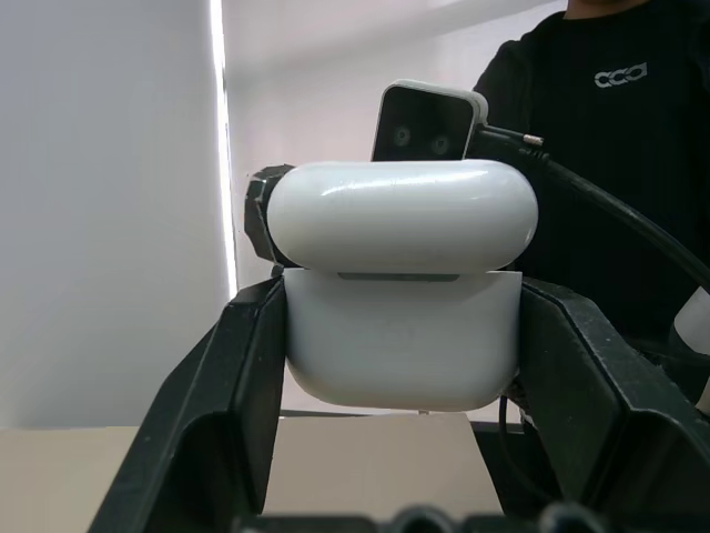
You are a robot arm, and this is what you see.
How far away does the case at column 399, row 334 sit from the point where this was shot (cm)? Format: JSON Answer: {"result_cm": 8.9}
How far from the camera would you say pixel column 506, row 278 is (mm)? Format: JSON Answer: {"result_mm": 87}
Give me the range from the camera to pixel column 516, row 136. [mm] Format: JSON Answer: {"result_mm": 170}
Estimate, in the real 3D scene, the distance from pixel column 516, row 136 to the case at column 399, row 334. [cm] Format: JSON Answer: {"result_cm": 11.8}
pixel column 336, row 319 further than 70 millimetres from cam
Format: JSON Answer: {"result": true}
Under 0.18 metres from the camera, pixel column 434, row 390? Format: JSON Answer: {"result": true}
